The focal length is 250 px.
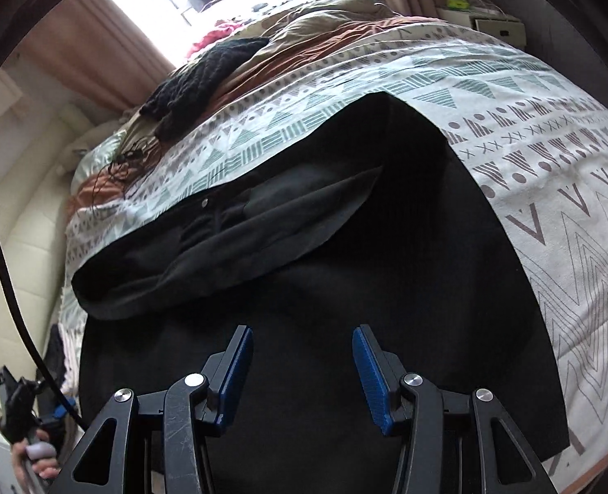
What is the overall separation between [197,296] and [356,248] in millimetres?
161

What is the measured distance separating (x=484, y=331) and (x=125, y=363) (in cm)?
37.4

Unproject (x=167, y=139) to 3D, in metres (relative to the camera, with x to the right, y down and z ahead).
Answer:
(-0.435, -0.356, 0.679)

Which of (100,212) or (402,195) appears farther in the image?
(100,212)

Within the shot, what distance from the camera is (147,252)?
12.33 inches

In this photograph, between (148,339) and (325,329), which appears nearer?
(325,329)

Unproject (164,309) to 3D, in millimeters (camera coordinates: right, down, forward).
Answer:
(-157, 67, 247)

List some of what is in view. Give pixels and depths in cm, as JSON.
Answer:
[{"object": "rust blanket", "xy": [298, 55], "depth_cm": 56.3}, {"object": "garment", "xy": [339, 272], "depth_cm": 18.8}, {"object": "small button", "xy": [204, 203], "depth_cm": 31.3}]

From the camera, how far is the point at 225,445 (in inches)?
5.69

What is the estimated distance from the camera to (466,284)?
142 millimetres

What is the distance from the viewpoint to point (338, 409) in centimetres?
13.6

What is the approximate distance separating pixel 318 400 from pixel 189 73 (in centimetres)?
98.2

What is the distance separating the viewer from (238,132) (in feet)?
1.50

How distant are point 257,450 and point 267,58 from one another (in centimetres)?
88.5

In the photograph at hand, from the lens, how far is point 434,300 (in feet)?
0.49

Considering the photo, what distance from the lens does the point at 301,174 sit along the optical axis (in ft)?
0.83

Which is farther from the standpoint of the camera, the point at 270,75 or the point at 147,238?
the point at 270,75

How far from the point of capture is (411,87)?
31.1 cm
